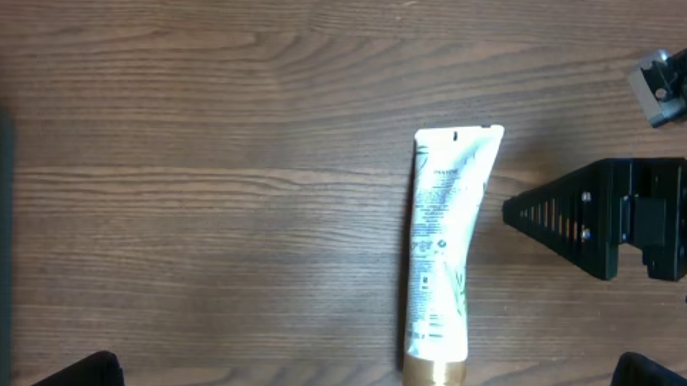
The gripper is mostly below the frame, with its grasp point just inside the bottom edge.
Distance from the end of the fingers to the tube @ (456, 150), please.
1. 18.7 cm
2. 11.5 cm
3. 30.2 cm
3. 30.2 cm
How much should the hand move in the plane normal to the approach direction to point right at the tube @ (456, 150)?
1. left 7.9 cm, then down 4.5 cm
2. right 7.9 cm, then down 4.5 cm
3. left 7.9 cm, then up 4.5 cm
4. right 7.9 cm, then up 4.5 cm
2. right 7.9 cm, then down 4.5 cm
